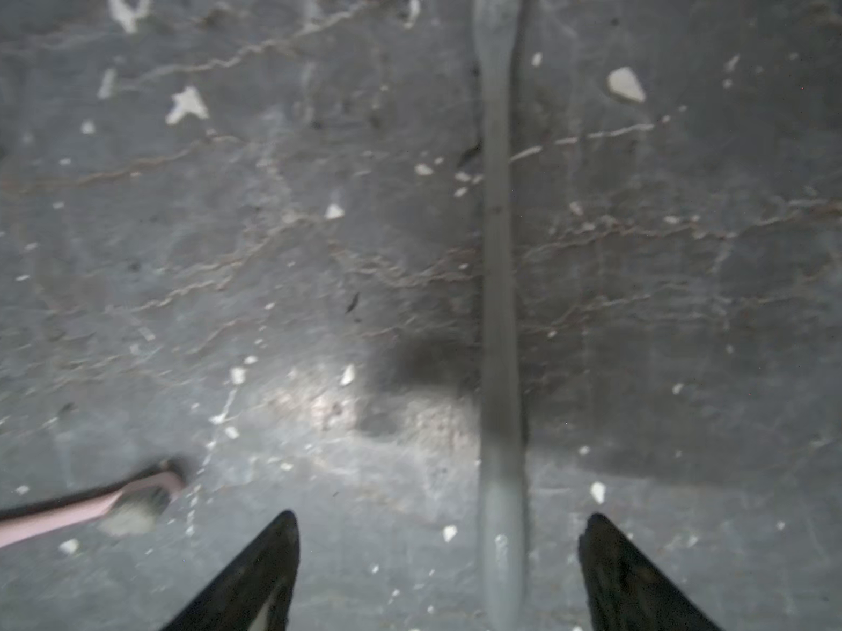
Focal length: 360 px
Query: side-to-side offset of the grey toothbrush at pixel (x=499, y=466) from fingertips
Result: Right by 1.6 cm.
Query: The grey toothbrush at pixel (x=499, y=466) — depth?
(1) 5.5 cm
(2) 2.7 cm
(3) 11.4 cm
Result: 3
